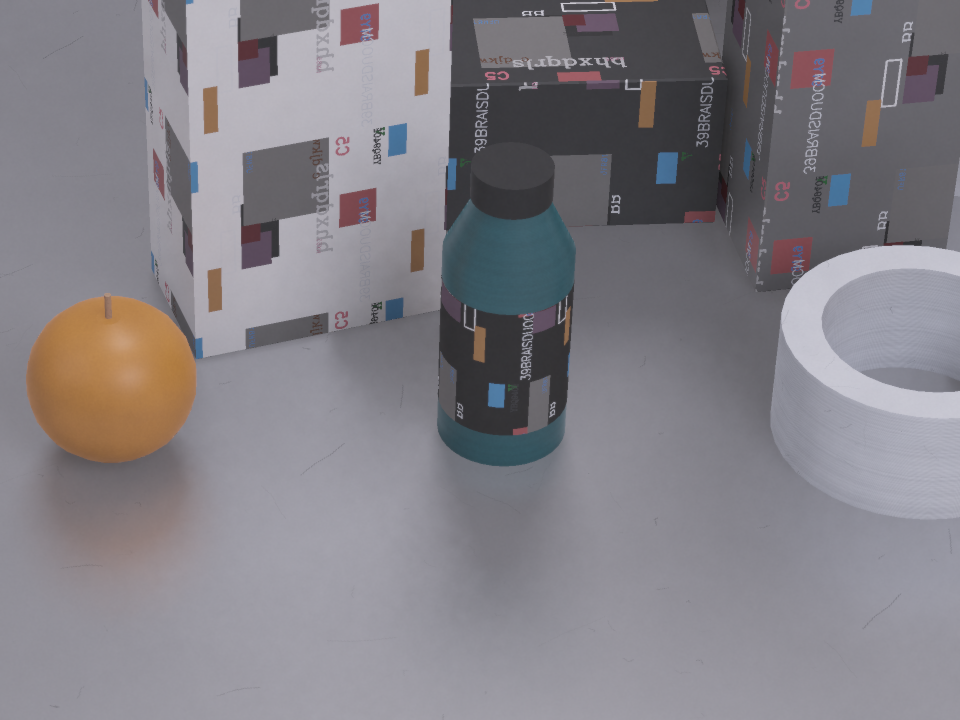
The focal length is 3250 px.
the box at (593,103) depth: 4.3 feet.
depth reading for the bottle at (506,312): 3.8 feet.
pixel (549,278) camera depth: 3.8 feet.
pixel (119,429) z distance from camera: 3.9 feet.
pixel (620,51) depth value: 4.3 feet.
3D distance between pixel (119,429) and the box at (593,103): 0.8 feet.
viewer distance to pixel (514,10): 4.4 feet.
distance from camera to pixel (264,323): 4.1 feet.
